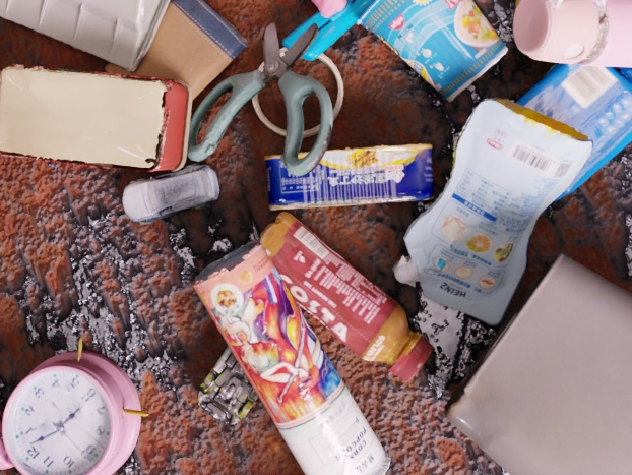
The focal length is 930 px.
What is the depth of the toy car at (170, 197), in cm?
85.6
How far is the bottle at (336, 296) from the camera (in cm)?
81.2
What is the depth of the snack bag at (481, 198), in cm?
78.6
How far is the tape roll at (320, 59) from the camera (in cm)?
86.8
